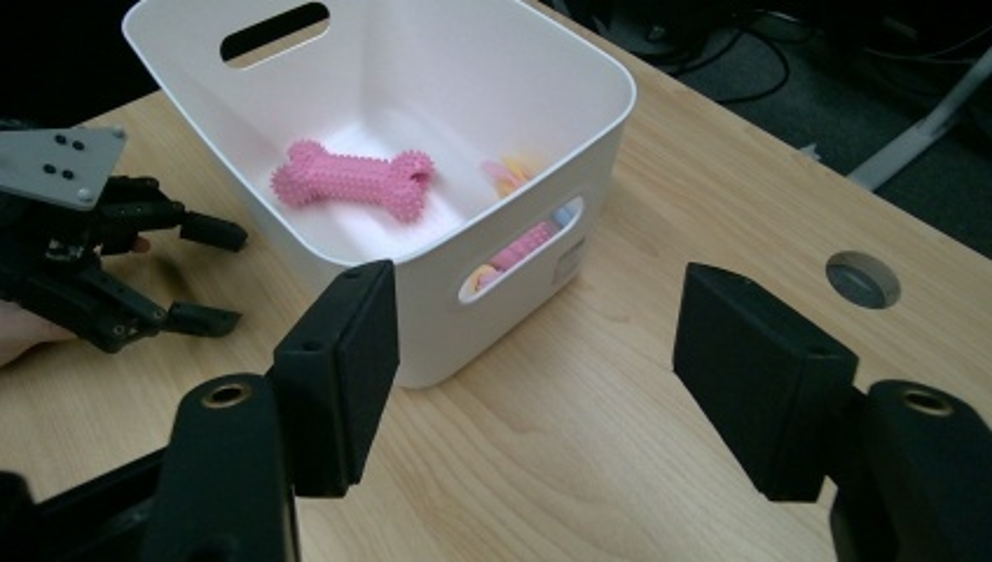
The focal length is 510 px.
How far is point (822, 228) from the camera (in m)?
0.387
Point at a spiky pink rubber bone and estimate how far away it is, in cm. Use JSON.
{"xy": [319, 176], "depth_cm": 37.6}
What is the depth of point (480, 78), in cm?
35.5
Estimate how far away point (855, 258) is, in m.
0.378
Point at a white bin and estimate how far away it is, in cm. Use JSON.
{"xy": [464, 80], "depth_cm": 37.0}
